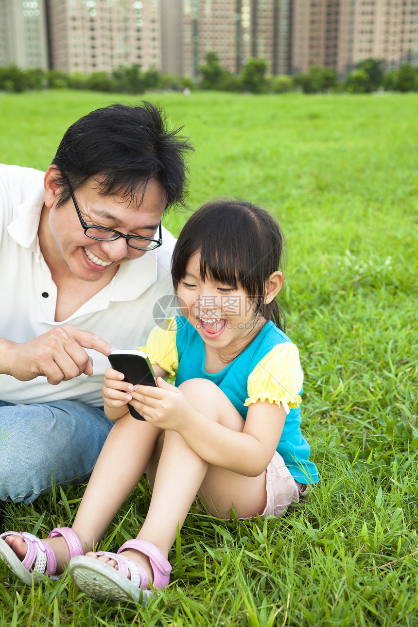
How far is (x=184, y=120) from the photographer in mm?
10172

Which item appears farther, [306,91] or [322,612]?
[306,91]

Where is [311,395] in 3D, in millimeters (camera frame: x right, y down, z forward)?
(430, 344, 2211)

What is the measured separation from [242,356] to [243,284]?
0.78 feet

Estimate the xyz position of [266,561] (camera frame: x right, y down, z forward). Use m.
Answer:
(0.14, 0.63, 1.33)

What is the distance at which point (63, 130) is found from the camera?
32.9 ft

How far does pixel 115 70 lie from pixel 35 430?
4989cm

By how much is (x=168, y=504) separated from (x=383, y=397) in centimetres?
118

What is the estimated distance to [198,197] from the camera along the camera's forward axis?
5.03 metres

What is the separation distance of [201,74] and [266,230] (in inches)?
2199

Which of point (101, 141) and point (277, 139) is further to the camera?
point (277, 139)

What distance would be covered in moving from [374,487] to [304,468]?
0.73 feet

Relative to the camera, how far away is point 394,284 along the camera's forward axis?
10.3 feet

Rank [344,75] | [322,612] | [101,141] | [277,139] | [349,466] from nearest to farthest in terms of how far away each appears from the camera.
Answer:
[322,612] → [101,141] → [349,466] → [277,139] → [344,75]

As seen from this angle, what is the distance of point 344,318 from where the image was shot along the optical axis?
9.11 feet

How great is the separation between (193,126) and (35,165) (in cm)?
434

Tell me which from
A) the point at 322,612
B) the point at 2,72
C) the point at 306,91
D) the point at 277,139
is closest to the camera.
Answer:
the point at 322,612

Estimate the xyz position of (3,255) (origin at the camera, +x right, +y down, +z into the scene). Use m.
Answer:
(-0.67, -0.19, 1.71)

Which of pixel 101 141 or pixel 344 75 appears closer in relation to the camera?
pixel 101 141

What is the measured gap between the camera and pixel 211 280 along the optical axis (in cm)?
141

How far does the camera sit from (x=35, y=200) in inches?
65.5

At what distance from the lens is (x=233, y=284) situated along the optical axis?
1.40 m

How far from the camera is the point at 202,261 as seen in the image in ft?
4.59
